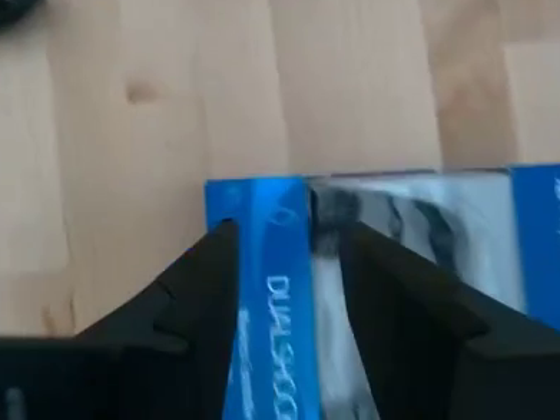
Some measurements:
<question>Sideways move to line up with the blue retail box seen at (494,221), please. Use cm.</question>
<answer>right 10.3 cm</answer>
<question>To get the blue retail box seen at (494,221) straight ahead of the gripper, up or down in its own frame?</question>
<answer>down</answer>
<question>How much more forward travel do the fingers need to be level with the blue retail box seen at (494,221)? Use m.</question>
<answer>0.093 m</answer>
